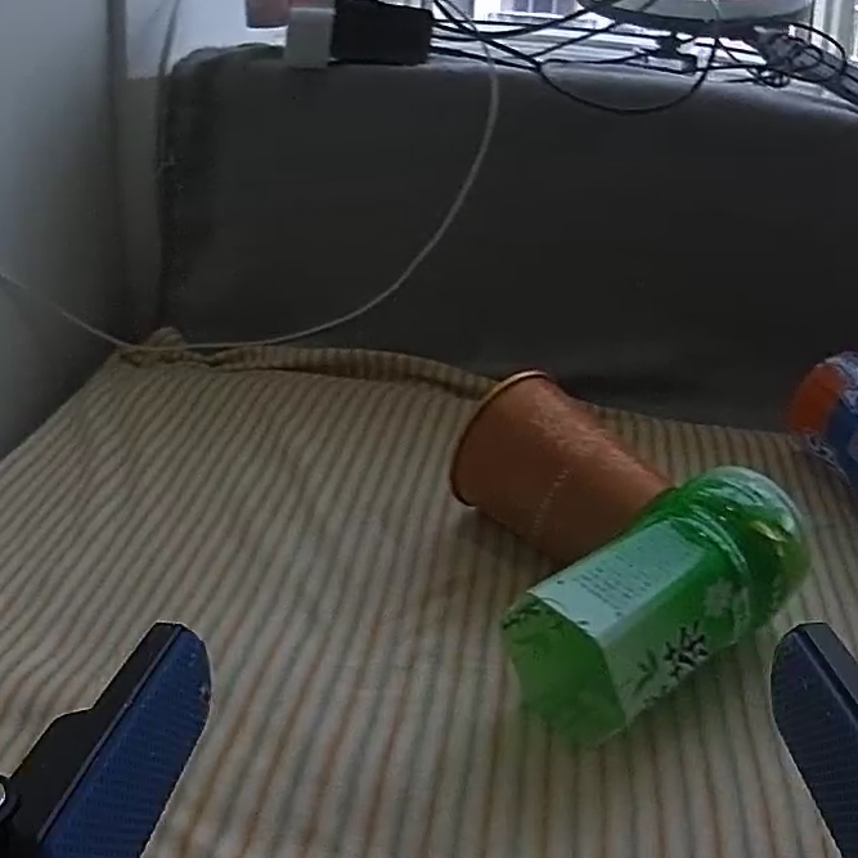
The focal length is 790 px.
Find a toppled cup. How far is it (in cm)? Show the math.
Pixel: (552, 461)
Edges: (509, 533), (597, 414)
Span in pixels = sqrt((597 - 509)**2 + (533 - 414)**2) = 148 px
True span ~ 6.4 cm
Distance = focal length * true span / span in pixels = 790 * 6.4 / 148 = 34.2 cm
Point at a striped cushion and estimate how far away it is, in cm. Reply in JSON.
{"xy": [376, 848], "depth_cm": 21.9}
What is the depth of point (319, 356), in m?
0.514
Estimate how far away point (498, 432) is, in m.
0.341
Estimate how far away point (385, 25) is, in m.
0.470
